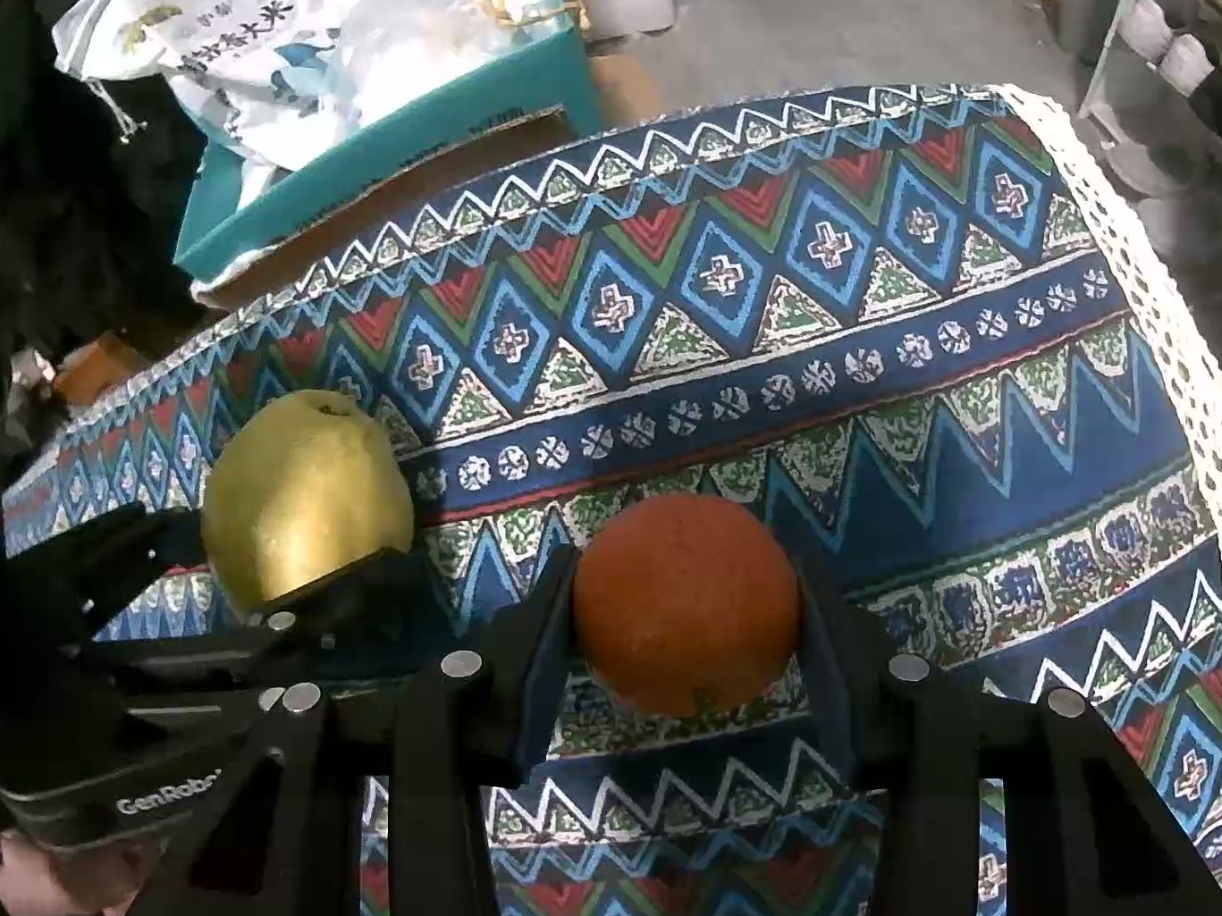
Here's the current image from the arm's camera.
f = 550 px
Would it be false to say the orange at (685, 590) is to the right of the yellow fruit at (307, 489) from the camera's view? No.
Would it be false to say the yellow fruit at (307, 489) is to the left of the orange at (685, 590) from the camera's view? No.
